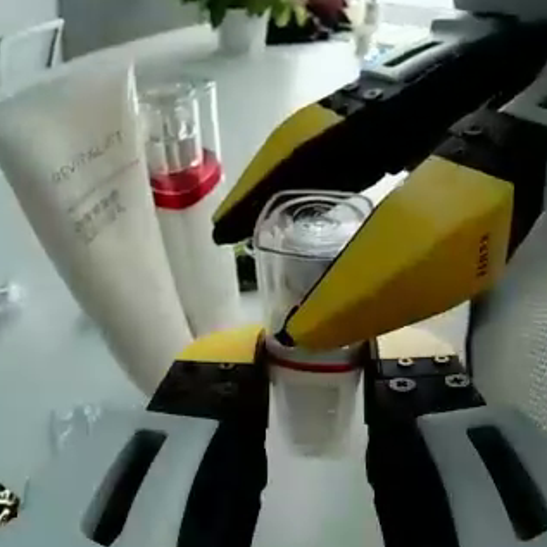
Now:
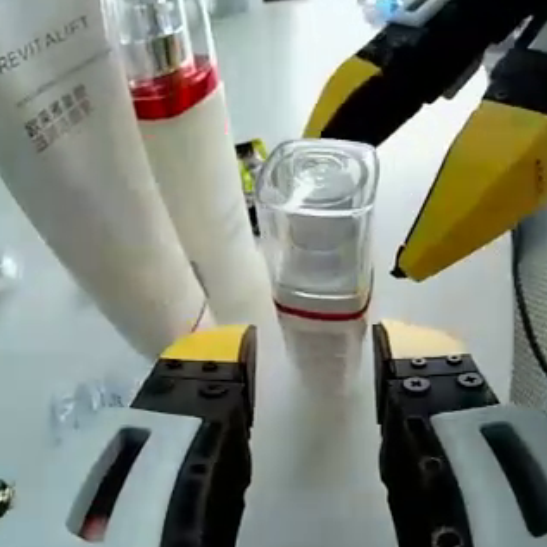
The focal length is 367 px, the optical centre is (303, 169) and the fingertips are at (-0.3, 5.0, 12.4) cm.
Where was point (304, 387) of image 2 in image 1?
[296, 445]
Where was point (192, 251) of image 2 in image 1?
[188, 310]
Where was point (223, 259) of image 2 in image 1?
[213, 319]
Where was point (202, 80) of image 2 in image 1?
[209, 177]
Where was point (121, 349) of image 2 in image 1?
[120, 379]
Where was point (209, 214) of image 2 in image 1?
[204, 282]
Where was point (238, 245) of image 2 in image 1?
[227, 309]
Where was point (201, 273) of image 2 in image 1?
[193, 327]
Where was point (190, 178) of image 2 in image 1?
[191, 253]
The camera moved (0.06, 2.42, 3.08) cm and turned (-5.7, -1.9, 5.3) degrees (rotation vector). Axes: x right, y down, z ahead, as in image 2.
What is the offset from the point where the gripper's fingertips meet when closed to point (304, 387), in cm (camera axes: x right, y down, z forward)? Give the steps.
Same point in image 1: (296, 445)
Lens distortion: too large to triangulate
Estimated depth ~ 15.0 cm
Right of the camera ~ 0.1 cm
Down from the camera ~ 10.2 cm
Offset = (right, down, depth) - fingertips = (0.1, 10.2, 15.0) - (-0.3, 5.0, 12.4) = (0.4, 5.2, 2.6) cm
Between the fingers? no
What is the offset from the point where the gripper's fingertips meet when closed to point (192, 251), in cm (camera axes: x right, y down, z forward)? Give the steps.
Same point in image 1: (188, 310)
Lens distortion: too large to triangulate
Estimated depth ~ 15.4 cm
Right of the camera ~ -4.9 cm
Down from the camera ~ 3.6 cm
Offset = (right, down, depth) - fingertips = (-4.9, 3.6, 15.4) - (-0.3, 5.0, 12.4) = (-4.6, -1.4, 3.0) cm
Between the fingers? no
